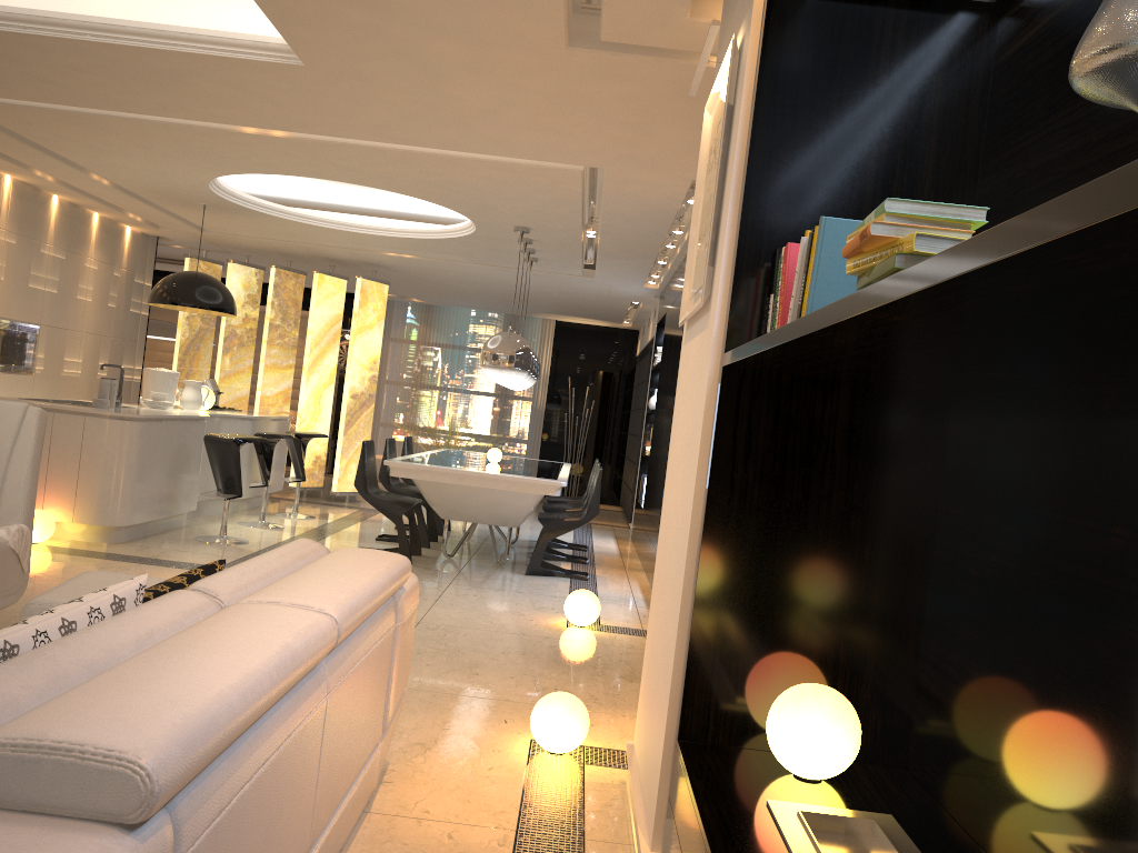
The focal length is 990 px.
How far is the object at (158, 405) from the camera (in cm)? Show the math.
Edges: (139, 403), (174, 407)
True span ≈ 27.7 cm
Span in pixels = √((174 - 139)² + (407 - 403)²) = 35 px
Distance from the camera = focal length × true span / span in pixels = 990 × 27.7 / 35 = 783.5 cm
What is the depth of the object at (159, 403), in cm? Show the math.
Edges: (140, 403), (174, 405)
True span ≈ 27.1 cm
Span in pixels = √((174 - 140)² + (405 - 403)²) = 34 px
Distance from the camera = focal length × true span / span in pixels = 990 × 27.1 / 34 = 789.1 cm
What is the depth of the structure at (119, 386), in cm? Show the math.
Edges: (100, 364), (120, 408)
True span ≈ 35.0 cm
Span in pixels = √((120 - 100)² + (408 - 364)²) = 48 px
Distance from the camera = focal length × true span / span in pixels = 990 × 35.0 / 48 = 721.9 cm
